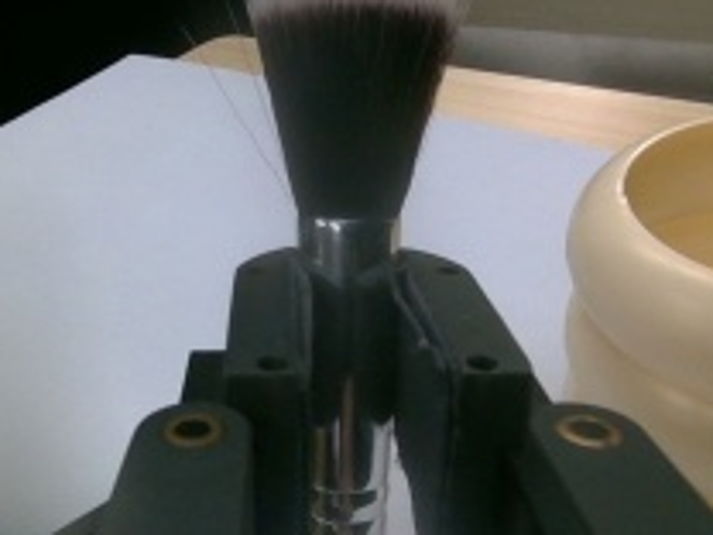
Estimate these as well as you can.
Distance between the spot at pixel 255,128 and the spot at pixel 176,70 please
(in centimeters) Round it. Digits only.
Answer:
14
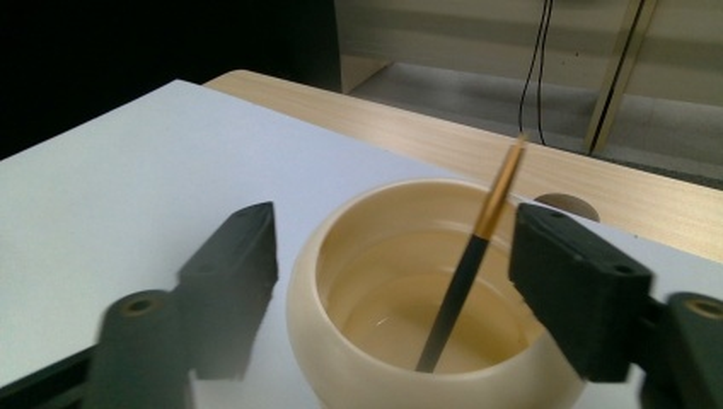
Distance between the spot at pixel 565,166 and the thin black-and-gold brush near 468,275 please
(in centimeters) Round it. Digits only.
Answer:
25
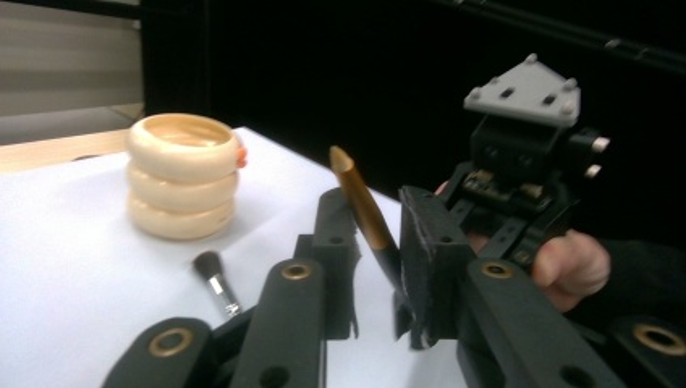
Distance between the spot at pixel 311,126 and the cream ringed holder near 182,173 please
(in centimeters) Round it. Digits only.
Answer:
93
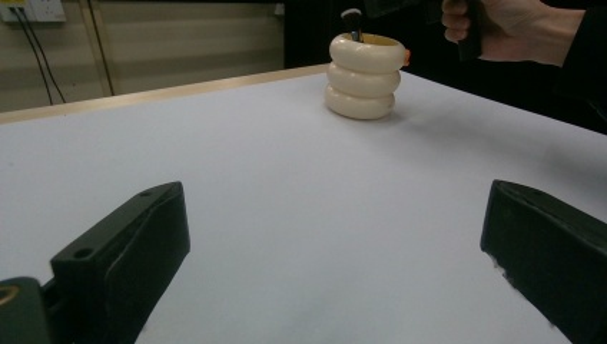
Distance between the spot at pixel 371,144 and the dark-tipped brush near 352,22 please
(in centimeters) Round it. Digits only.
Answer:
18
